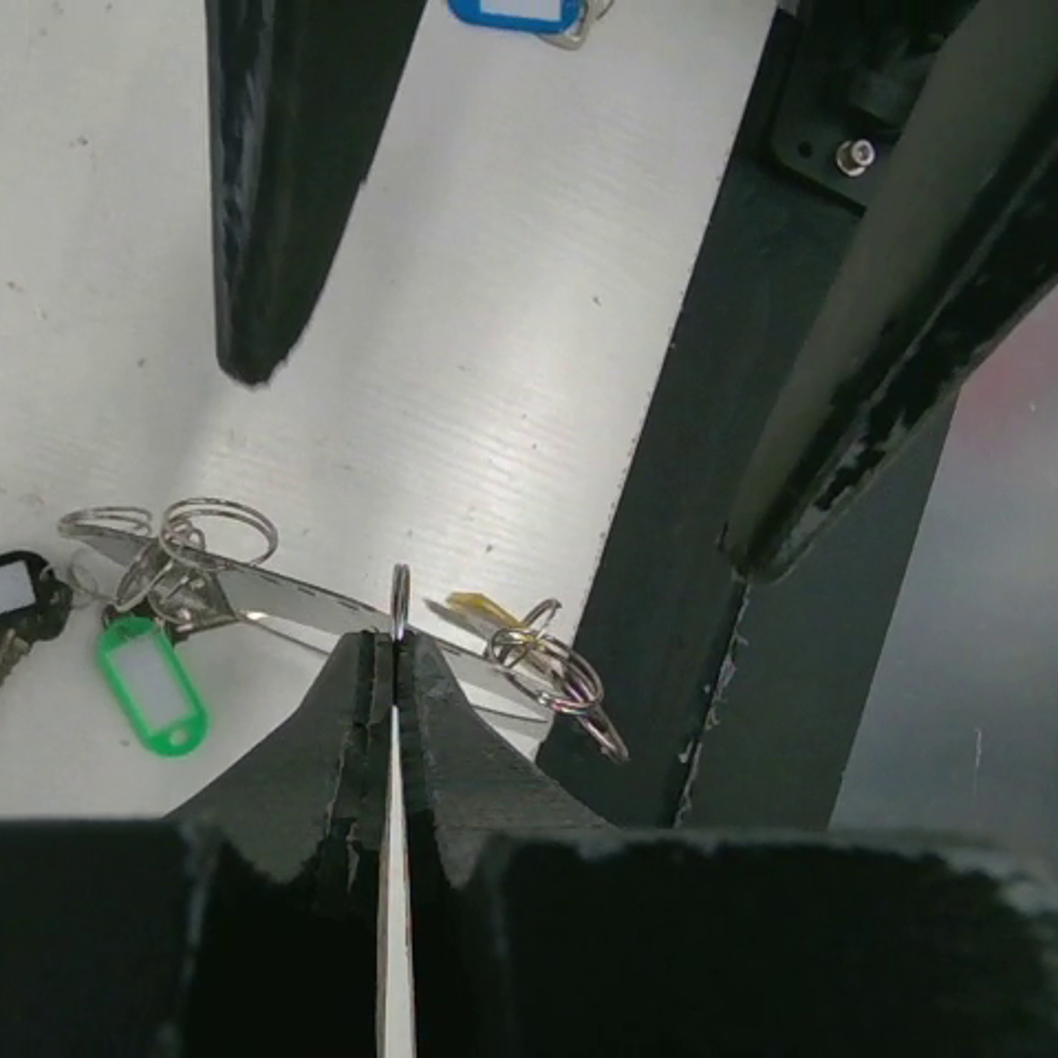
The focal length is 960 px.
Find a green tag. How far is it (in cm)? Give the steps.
Position in the image: (150, 684)
Edge pixels: (117, 619), (187, 752)
Span in the image = √((187 − 117)² + (752 − 619)²) = 150 px
Real span ≈ 4.8 cm
Depth = focal length × real span / span in the image = 960 × 4.8 / 150 = 30.7 cm
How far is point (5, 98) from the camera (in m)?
0.295
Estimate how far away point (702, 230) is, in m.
0.357
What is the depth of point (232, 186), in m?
0.091
